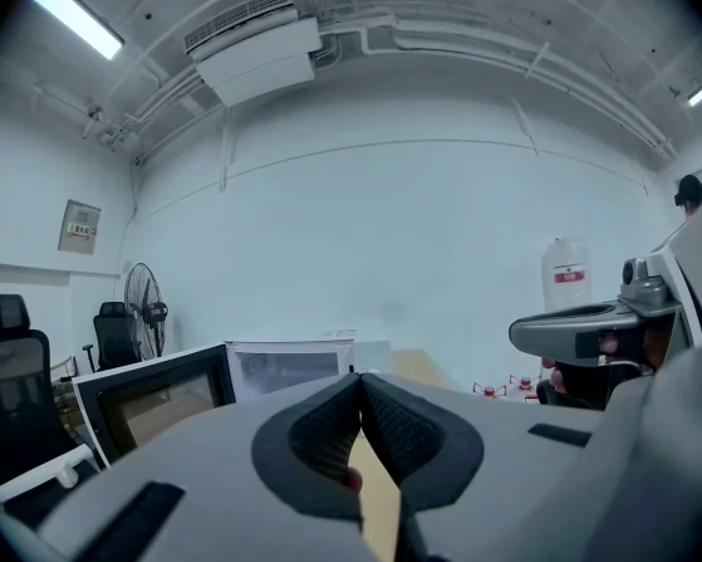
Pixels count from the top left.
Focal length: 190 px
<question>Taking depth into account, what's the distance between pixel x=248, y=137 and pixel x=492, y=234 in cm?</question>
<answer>206.5cm</answer>
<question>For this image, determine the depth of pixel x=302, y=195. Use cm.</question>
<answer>119.3cm</answer>
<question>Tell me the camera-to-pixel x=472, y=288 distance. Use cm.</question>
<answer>100.9cm</answer>
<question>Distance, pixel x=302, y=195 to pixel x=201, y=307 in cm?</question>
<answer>114.4cm</answer>
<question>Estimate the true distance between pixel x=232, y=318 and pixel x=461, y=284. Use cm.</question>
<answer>151.6cm</answer>
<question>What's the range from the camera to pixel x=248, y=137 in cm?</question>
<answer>131.7cm</answer>
